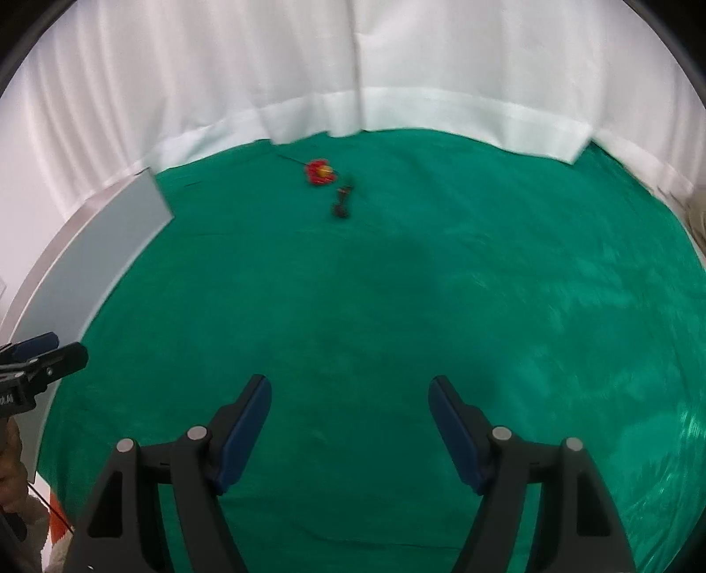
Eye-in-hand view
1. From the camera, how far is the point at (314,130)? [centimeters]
46.7 centimeters
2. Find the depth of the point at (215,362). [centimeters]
18.0 centimeters
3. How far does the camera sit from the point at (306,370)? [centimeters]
16.8 centimeters
